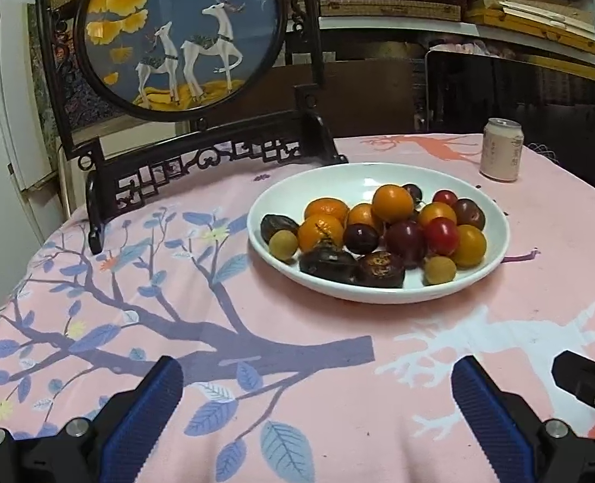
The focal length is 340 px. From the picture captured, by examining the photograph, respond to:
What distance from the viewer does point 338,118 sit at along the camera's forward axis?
1.149 meters

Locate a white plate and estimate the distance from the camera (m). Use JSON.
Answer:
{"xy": [489, 211], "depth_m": 0.304}

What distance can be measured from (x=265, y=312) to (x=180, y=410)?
10.1 cm

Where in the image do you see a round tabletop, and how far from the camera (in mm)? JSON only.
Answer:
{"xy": [315, 461], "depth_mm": 152}

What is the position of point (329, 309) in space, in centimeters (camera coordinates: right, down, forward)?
(2.4, 5.2, 25.1)

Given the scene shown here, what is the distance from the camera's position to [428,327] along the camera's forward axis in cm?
22.4

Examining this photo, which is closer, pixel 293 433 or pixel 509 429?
pixel 509 429

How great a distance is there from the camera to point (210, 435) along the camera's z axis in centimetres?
16.9

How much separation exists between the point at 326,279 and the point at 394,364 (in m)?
0.076

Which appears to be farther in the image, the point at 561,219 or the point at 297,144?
the point at 297,144

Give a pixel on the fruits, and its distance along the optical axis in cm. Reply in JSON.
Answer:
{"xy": [406, 243], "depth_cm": 26.2}

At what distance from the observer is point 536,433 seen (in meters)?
0.058

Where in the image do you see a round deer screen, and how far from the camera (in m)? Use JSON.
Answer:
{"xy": [183, 21], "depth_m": 0.367}

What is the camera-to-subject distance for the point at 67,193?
3.862 ft

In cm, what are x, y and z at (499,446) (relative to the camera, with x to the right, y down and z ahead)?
(5.5, 5.6, 6.6)

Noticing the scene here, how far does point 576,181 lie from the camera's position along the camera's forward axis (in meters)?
0.411

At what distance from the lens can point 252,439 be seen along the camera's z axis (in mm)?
166

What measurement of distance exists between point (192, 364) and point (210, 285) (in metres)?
0.088

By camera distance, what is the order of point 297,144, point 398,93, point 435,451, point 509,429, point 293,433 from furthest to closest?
point 398,93, point 297,144, point 293,433, point 435,451, point 509,429

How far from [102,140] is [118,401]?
1355 millimetres

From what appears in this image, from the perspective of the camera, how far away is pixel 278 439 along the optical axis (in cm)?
16.6
